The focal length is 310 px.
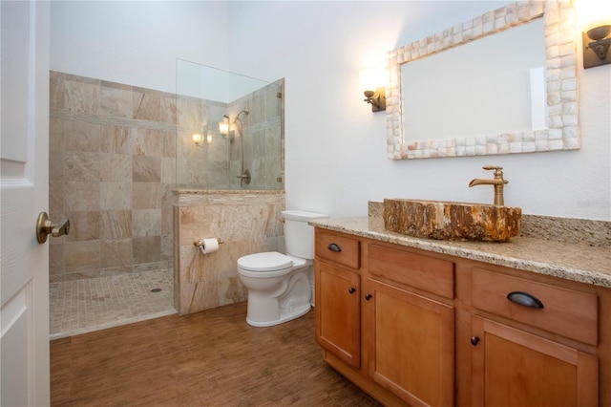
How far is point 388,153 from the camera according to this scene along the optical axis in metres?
1.98

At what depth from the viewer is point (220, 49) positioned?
4.08 m

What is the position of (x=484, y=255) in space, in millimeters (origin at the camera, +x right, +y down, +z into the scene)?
(587, 171, 1007)

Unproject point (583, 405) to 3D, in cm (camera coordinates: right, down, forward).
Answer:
(75, 55, 83)

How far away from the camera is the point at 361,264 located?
151 centimetres

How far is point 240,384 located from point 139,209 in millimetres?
2660

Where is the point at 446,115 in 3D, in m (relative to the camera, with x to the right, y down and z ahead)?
(0.78, -0.49, 1.71)

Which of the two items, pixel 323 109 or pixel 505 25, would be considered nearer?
pixel 505 25

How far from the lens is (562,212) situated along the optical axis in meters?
1.32

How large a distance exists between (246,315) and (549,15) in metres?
2.58

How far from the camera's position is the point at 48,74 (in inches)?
29.3

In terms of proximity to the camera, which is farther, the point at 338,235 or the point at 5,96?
the point at 338,235

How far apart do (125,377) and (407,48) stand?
8.15 feet

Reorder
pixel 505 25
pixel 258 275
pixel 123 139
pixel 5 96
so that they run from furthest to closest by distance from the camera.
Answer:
pixel 123 139 > pixel 258 275 > pixel 505 25 > pixel 5 96

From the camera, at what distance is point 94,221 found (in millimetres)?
3340

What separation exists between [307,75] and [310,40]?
0.29m

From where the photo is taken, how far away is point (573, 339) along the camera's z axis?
84 centimetres

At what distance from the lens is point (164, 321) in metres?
2.38

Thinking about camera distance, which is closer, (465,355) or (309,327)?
(465,355)

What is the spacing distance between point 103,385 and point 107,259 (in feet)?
7.00

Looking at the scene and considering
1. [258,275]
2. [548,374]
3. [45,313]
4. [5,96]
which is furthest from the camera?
[258,275]

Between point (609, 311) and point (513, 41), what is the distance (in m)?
1.24

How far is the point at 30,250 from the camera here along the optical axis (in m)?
0.62
